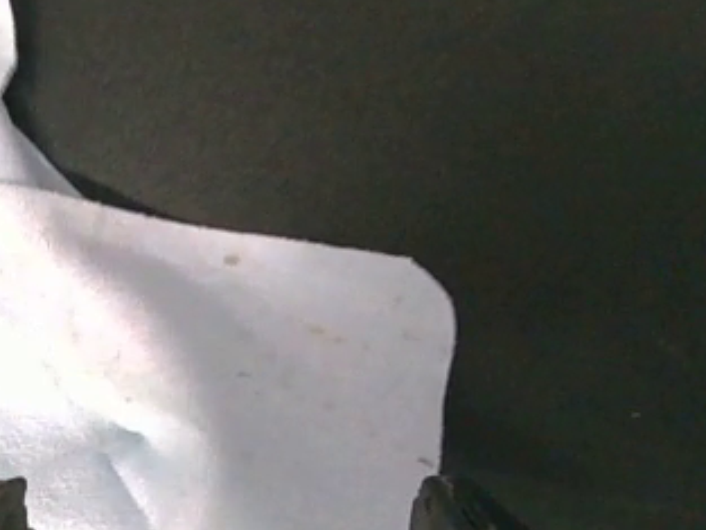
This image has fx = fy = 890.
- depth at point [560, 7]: 146 mm
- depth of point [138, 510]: 139 mm
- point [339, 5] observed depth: 148 mm
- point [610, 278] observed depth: 145 mm
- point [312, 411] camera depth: 142 mm
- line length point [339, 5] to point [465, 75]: 24 mm
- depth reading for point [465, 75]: 147 mm
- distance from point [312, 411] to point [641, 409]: 50 mm
